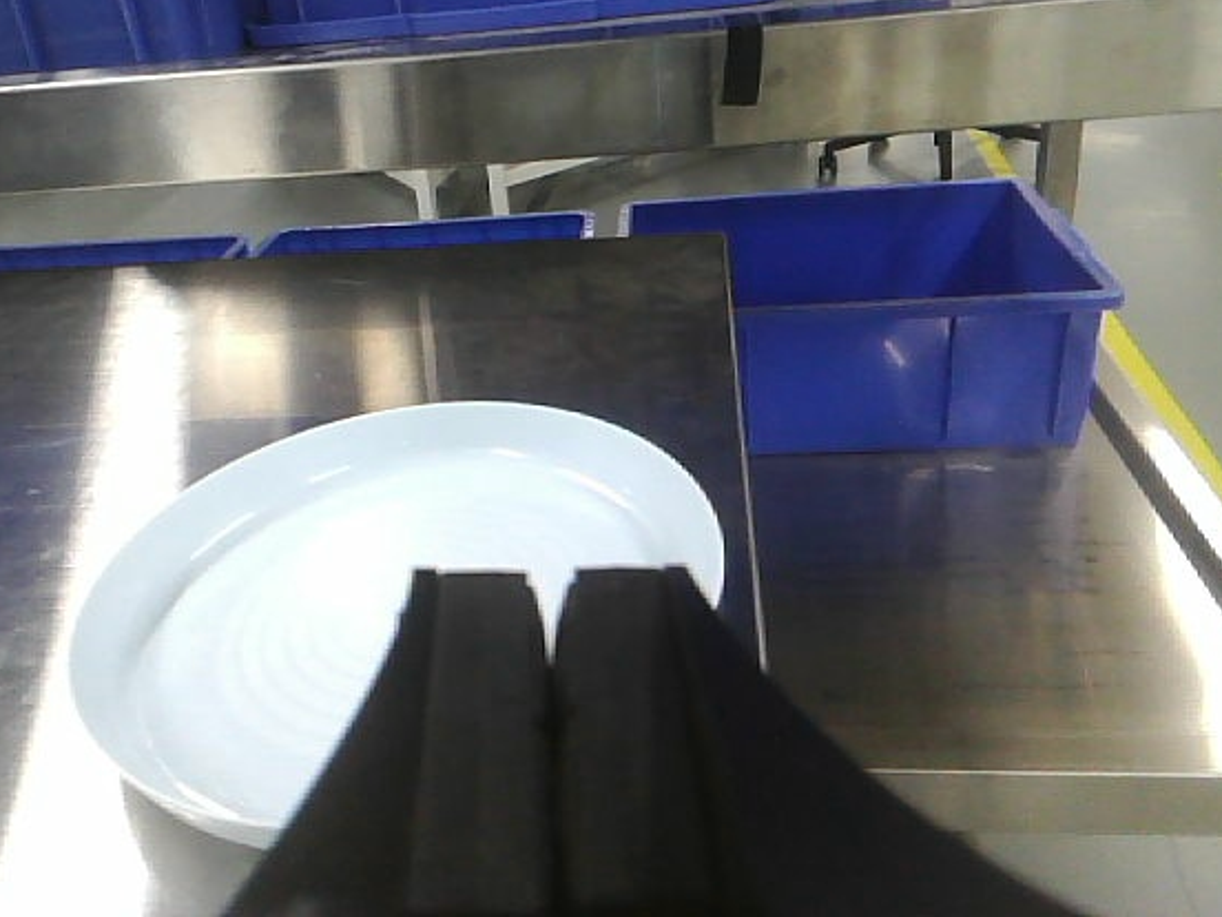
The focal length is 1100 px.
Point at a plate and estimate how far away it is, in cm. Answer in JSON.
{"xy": [231, 639], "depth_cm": 31.5}
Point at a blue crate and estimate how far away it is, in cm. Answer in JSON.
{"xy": [915, 317], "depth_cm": 108.5}
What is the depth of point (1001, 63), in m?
0.536
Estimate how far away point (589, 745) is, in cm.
9.0
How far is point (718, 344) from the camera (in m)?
0.472
